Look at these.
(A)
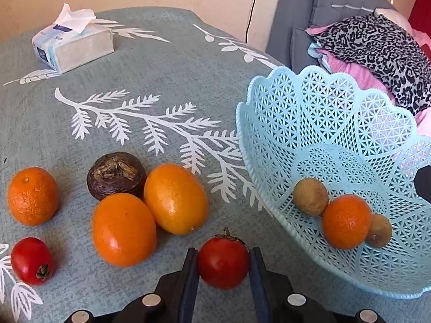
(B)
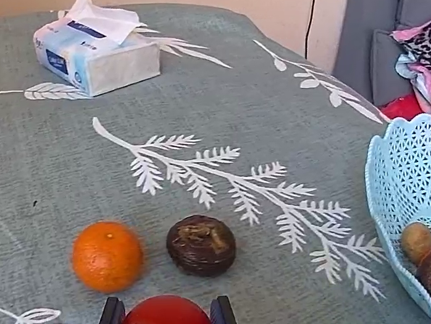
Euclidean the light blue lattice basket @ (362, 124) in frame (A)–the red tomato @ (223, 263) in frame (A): 8 inches
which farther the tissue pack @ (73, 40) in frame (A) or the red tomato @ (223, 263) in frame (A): the tissue pack
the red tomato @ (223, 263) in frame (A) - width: 1 inch
